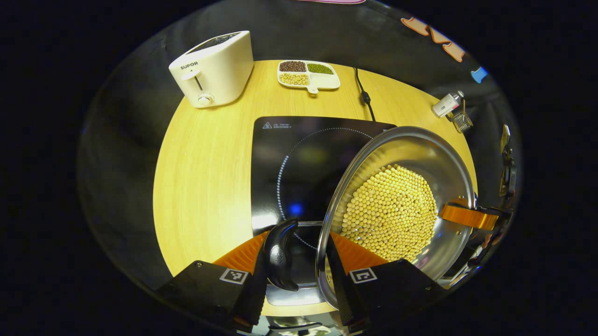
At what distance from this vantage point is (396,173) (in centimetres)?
18.9

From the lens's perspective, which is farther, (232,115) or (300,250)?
(232,115)

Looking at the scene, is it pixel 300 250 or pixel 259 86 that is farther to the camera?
pixel 259 86

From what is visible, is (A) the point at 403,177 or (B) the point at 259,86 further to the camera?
(B) the point at 259,86

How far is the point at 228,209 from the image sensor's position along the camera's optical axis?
0.640ft

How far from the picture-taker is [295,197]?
19.2 centimetres

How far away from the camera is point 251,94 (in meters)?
0.261

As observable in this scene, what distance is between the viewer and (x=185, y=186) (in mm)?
201

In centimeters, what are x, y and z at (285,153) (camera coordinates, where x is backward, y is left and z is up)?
(-20.9, 1.9, 2.7)

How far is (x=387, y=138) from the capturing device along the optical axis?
0.140 m

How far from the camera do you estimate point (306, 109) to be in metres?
0.250

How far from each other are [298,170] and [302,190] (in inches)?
1.25

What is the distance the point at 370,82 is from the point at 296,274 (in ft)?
1.594

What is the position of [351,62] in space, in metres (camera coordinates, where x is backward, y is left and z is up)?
(-0.310, -0.157, 0.367)

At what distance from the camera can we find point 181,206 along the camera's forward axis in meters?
0.191

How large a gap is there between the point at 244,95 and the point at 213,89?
0.237ft

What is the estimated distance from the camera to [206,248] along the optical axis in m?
0.173

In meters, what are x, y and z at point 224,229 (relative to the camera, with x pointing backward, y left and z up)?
(-0.185, 0.110, -0.098)

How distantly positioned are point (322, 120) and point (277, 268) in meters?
0.234

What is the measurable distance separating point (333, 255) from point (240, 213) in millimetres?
147

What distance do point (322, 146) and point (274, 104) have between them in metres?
0.134
